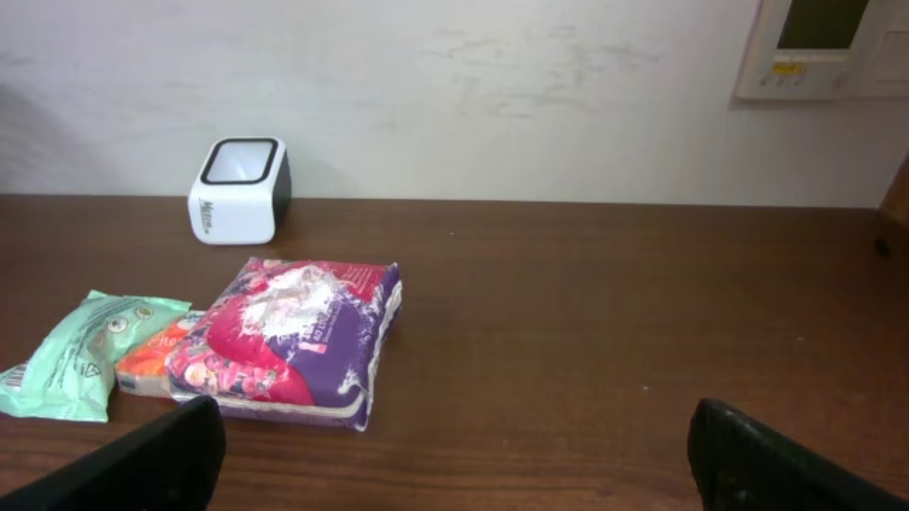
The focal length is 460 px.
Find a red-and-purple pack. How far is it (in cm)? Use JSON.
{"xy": [276, 354], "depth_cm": 27.4}
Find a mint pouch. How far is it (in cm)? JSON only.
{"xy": [54, 388], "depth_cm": 27.9}
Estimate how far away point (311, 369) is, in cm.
27.1
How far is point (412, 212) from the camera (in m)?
0.59
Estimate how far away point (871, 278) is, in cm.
46.1
